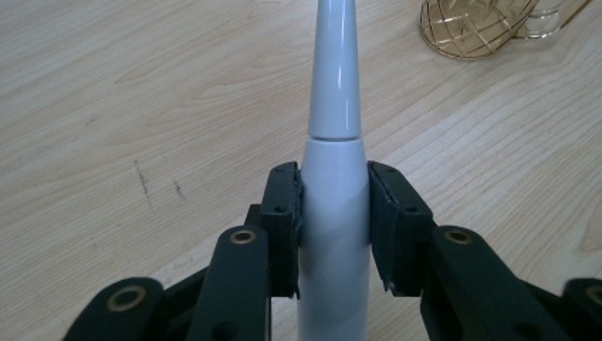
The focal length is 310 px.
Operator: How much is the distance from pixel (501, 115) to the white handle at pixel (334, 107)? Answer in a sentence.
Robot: The Euclidean distance from pixel (501, 115) to the white handle at pixel (334, 107) measures 18 centimetres.
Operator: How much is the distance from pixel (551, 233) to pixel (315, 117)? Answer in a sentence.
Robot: The Euclidean distance from pixel (551, 233) to pixel (315, 117) measures 18 centimetres.
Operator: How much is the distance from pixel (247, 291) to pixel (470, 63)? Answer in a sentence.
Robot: The Euclidean distance from pixel (247, 291) to pixel (470, 63) measures 25 centimetres.
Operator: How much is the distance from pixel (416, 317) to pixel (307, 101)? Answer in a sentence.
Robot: The Euclidean distance from pixel (416, 317) to pixel (307, 101) measures 16 centimetres.
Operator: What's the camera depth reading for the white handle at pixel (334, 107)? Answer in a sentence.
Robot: The white handle at pixel (334, 107) lies at roughly 8 centimetres from the camera.
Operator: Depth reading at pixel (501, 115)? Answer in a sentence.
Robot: The estimated depth of pixel (501, 115) from the camera is 21 centimetres.
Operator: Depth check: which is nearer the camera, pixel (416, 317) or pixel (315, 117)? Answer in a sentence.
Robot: Between pixel (315, 117) and pixel (416, 317), the nearer to the camera turns out to be pixel (315, 117).
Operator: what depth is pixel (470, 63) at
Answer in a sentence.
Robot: The range from the camera to pixel (470, 63) is 23 centimetres.
